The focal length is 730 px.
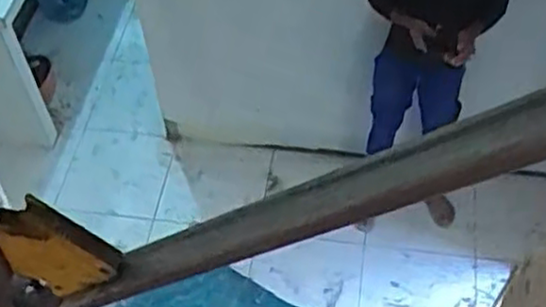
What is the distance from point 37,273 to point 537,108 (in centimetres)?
35.1

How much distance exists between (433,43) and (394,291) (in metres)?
1.098

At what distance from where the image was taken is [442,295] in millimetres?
2723

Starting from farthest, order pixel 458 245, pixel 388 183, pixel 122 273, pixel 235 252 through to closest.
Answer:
pixel 458 245 > pixel 122 273 > pixel 235 252 > pixel 388 183

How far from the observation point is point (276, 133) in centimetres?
278.4

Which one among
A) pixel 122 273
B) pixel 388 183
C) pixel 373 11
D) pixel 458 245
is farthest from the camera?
pixel 458 245

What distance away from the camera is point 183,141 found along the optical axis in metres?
2.970

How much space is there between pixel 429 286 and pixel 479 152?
8.239 feet

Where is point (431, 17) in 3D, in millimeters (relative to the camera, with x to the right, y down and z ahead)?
(433, -371, 2004)

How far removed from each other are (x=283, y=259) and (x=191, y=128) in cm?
64.6

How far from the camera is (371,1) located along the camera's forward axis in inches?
80.50

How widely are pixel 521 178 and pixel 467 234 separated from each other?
0.918 ft

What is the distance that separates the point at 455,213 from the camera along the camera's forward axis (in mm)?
2641

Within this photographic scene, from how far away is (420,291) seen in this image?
276.1cm

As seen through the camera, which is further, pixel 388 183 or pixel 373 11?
pixel 373 11

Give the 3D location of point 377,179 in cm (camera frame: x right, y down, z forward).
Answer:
(5.2, 1.3, 36.1)

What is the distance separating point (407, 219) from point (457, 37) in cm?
86.3

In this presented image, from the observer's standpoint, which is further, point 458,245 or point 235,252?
point 458,245

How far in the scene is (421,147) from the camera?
13.84 inches

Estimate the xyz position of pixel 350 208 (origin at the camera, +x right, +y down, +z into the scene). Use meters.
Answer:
(0.039, 0.028, 0.372)

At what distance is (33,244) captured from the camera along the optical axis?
1.589ft

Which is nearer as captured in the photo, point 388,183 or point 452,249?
point 388,183

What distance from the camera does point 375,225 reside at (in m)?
2.683
